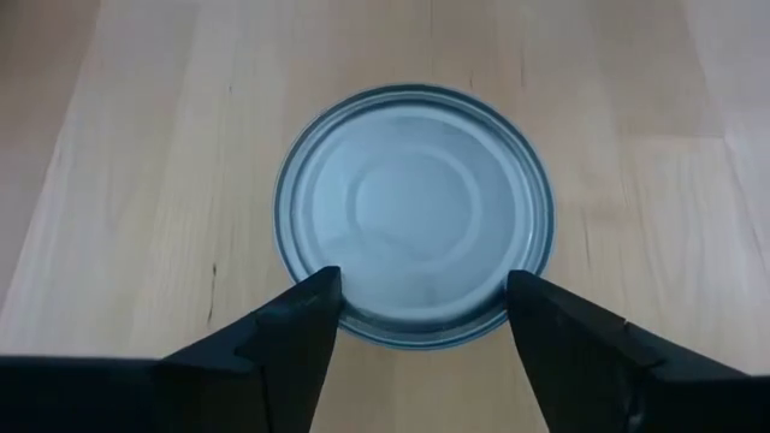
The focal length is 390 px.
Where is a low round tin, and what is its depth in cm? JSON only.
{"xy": [413, 211], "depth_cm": 11.4}
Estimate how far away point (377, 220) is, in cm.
11.5
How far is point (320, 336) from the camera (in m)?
0.08
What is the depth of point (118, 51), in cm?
14.6
